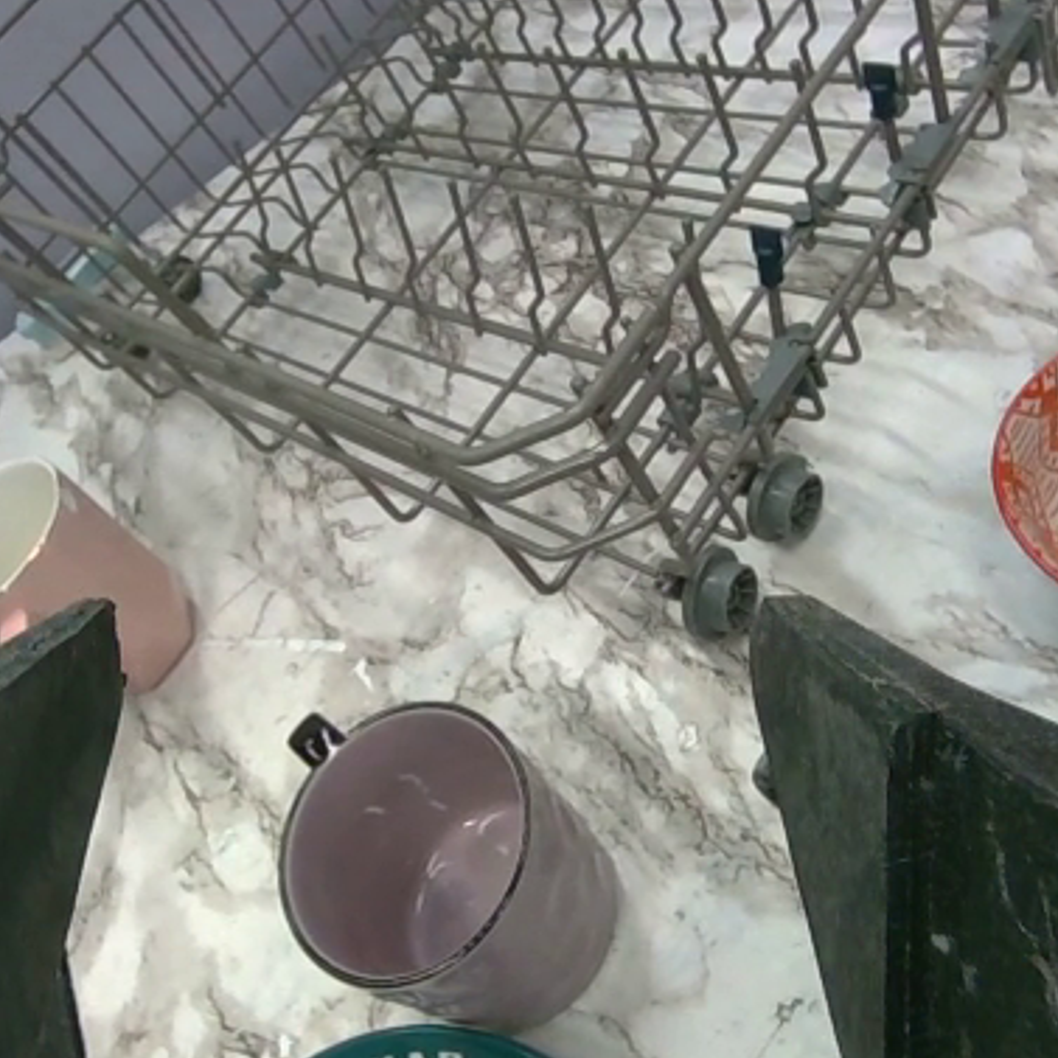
Viewing this photo upside down, on which side of the mauve mug at column 447, row 888 does the pink mug at column 29, row 509 appear: left or right?

Right

If you slide a card upward over the picture from the bottom, which of the mauve mug at column 447, row 888 or the pink mug at column 29, row 509 disappears later?

The pink mug

If the image is cropped to the columns between its left edge and the mauve mug at column 447, row 888's center, is the pink mug at column 29, row 509's center inside the crop?

Yes

